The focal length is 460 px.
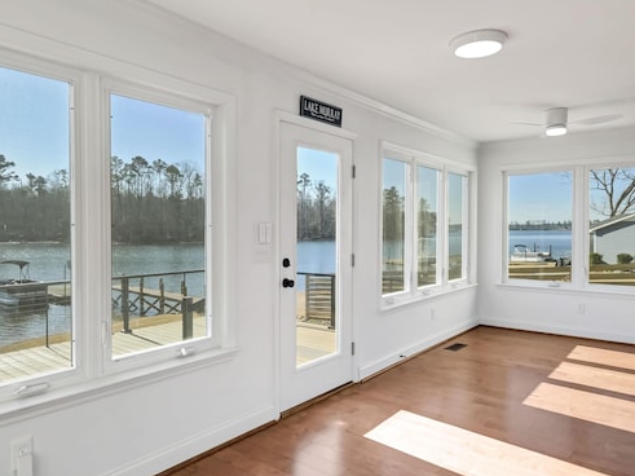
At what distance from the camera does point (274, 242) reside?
3177 millimetres

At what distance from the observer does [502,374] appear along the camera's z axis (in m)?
4.30

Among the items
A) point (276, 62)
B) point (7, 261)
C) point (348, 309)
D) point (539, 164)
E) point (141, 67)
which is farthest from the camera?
point (539, 164)

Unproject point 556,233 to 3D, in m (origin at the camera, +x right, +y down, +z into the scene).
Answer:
(3.05, -0.06, 5.96)

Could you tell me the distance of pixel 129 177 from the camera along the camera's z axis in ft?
7.85

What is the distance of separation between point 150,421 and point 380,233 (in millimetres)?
2589

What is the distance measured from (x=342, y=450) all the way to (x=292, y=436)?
0.36 metres

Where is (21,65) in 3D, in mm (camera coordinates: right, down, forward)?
(-1294, -754, 1960)

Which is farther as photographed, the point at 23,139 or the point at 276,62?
the point at 276,62

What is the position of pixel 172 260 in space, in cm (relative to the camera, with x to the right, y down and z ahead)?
(-83, 13, 261)

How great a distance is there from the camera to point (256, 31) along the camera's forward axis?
267 centimetres

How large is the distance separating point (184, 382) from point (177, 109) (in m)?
1.57

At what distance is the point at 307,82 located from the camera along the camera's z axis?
3.38m

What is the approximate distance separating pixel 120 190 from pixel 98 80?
546 millimetres

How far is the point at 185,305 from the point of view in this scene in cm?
268

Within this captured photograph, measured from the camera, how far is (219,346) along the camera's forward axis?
9.27 ft

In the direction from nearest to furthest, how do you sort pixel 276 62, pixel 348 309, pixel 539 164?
pixel 276 62 < pixel 348 309 < pixel 539 164

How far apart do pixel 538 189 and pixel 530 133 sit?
816 mm

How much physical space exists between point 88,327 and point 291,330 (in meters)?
1.51

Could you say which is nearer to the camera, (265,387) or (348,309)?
(265,387)

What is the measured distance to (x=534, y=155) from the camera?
5.98 metres

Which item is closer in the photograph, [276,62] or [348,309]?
[276,62]

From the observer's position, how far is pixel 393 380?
13.4ft
